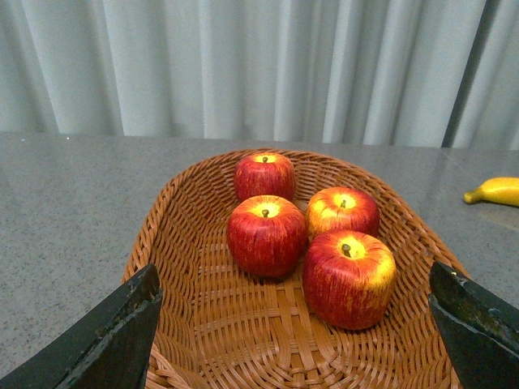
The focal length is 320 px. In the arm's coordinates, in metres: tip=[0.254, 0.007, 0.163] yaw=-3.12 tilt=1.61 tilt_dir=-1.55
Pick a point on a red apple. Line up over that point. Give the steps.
Red apple: at (349, 267)
Going straight down, the gripper lands: below the picture
Offset right in the picture: about 0.056 m
Offset up in the picture: about 0.094 m
Picture right, in the arm's axes = (cos(yaw), sin(yaw)) = (cos(-3.12), sin(-3.12)) = (-1.000, -0.022)
Picture up, in the arm's axes = (-sin(yaw), cos(yaw)) = (0.022, -1.000)
Move = offset right * picture right + offset up * picture up = 0.056 * (-1.000, -0.022) + 0.094 * (0.022, -1.000) = (-0.054, -0.095) m
New position = tip + move = (0.254, 0.007) + (-0.054, -0.095) = (0.200, -0.088) m
Length of the move = sqrt((-0.054)^2 + (-0.095)^2) = 0.109 m
Lined up before moving (within 0.02 m)? 0.109 >= 0.02, so no
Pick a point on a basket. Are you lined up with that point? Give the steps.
Basket: at (235, 330)
Going straight down, the gripper lands: below the picture
Offset right in the picture: about -0.021 m
Offset up in the picture: about 0.089 m
Picture right, in the arm's axes = (cos(yaw), sin(yaw)) = (cos(-3.12), sin(-3.12)) = (-1.000, -0.022)
Picture up, in the arm's axes = (-sin(yaw), cos(yaw)) = (0.022, -1.000)
Move = offset right * picture right + offset up * picture up = -0.021 * (-1.000, -0.022) + 0.089 * (0.022, -1.000) = (0.023, -0.089) m
New position = tip + move = (0.254, 0.007) + (0.023, -0.089) = (0.277, -0.082) m
Length of the move = sqrt(0.023^2 + (-0.089)^2) = 0.092 m
Lined up (within 0.02 m)? 0.092 >= 0.02, so no
